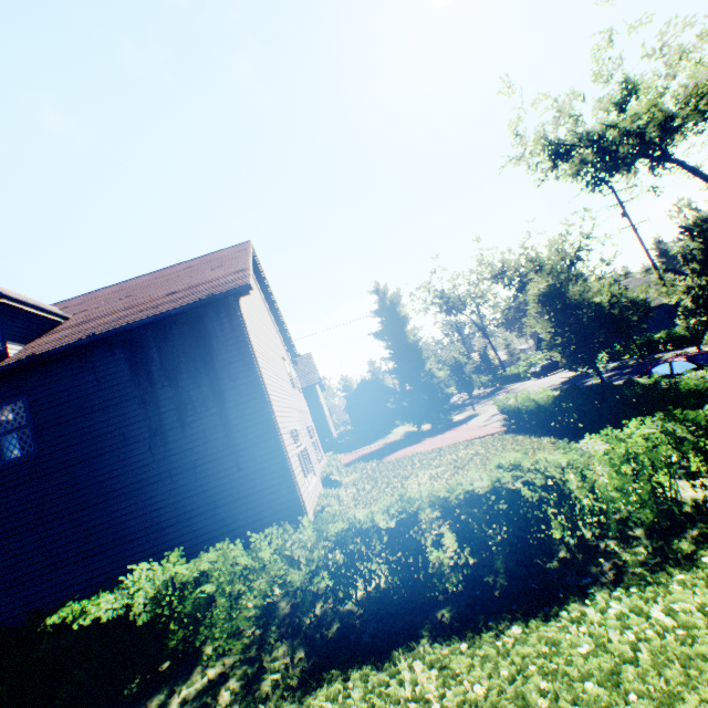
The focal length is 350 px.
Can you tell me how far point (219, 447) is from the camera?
9.47m

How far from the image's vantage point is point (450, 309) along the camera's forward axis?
202ft

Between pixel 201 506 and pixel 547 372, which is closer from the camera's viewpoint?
pixel 201 506

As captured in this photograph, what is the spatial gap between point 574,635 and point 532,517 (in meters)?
1.84

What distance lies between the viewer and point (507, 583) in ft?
17.3

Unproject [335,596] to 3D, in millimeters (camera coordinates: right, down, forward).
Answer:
(-293, 3904, 5691)

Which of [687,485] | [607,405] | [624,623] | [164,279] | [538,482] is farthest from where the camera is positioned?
[164,279]

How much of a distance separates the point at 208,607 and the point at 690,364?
1669cm

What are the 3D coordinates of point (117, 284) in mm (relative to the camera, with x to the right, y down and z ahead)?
(-10195, -2985, 15281)

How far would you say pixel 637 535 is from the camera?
18.1 feet

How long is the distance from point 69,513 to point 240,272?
26.2ft

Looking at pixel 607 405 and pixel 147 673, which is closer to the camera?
pixel 147 673

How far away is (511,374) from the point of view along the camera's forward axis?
5119 cm

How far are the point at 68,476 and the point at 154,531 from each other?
2722 millimetres

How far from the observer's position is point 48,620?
5125mm

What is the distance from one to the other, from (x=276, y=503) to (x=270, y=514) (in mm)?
300

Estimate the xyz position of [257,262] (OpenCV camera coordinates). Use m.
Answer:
(-4.46, -4.21, 16.31)

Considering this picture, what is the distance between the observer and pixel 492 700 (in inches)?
132

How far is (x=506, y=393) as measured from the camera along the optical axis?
1634 inches

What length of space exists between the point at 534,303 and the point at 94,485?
1856cm

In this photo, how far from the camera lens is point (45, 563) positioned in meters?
8.87

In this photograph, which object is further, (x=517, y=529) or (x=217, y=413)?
(x=217, y=413)

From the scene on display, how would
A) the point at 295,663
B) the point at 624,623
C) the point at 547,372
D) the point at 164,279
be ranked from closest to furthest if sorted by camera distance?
the point at 624,623 < the point at 295,663 < the point at 164,279 < the point at 547,372
